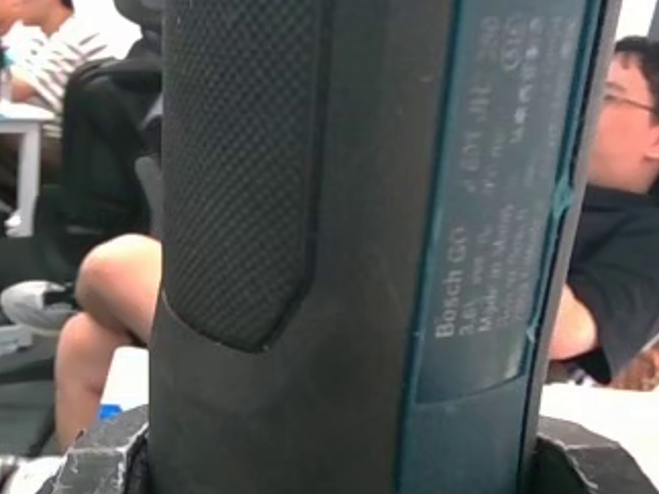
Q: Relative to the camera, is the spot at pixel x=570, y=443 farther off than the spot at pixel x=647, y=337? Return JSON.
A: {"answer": false}
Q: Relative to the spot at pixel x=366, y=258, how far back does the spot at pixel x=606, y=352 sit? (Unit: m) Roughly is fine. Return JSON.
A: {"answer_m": 1.00}
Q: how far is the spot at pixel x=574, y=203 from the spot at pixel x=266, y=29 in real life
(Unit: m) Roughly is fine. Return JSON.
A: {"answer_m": 0.03}
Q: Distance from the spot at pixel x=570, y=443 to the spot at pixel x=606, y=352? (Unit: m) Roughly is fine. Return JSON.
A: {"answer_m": 1.05}
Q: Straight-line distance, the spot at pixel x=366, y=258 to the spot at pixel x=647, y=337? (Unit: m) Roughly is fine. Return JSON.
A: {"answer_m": 1.14}
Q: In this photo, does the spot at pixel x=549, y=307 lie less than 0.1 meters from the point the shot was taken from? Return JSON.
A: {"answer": true}
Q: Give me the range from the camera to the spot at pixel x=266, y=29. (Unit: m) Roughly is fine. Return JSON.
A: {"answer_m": 0.06}
